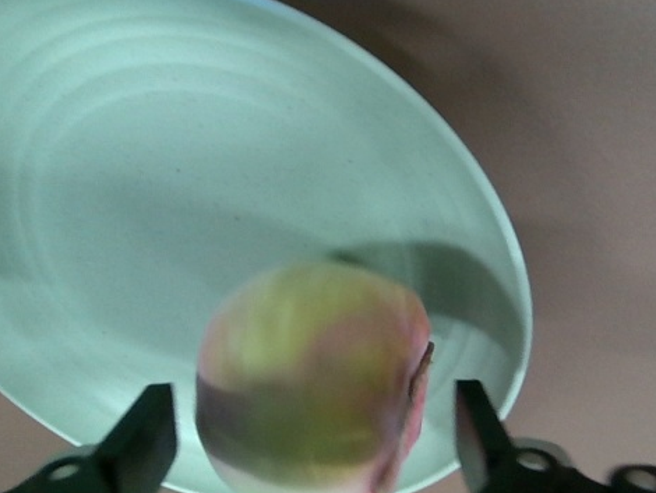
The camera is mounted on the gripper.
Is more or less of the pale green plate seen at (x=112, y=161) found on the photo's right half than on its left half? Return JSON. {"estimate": "less"}
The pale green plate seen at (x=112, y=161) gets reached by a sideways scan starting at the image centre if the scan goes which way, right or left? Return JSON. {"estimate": "left"}
